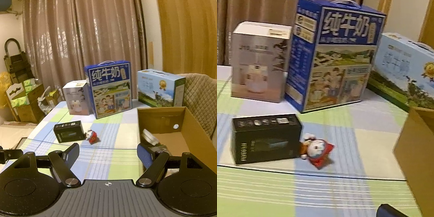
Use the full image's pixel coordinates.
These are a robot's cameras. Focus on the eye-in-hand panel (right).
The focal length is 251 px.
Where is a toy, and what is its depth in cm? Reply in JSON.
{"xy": [316, 151], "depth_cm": 47.8}
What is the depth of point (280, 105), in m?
0.651
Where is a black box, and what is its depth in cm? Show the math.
Position in the image: (267, 139)
Edge pixels: (232, 141), (300, 136)
Apparent size = √((300 - 232)² + (141 - 136)²) = 68 px
True size ≈ 12.7 cm
Distance from the camera = focal length · true size / apparent size = 251 · 12.7 / 68 = 46.9 cm
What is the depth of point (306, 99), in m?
0.612
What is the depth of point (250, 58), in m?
0.578
